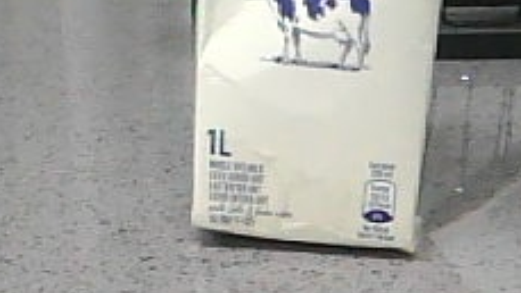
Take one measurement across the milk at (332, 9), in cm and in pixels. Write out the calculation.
Actual span ≈ 7.1 cm
Edges: (199, 2), (437, 15)
Apparent span = √((437 - 199)² + (15 - 2)²) = 238 px
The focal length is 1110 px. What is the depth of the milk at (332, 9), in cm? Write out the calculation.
Distance from the camera = focal length · actual span / apparent span = 1110 · 7.1 / 238 = 33.1 cm
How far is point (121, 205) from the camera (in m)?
0.404
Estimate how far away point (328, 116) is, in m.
0.341
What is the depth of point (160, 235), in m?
0.380
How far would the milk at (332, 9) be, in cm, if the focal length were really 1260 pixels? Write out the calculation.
Distance from the camera = focal length · actual span / apparent span = 1260 · 7.1 / 238 = 37.6 cm
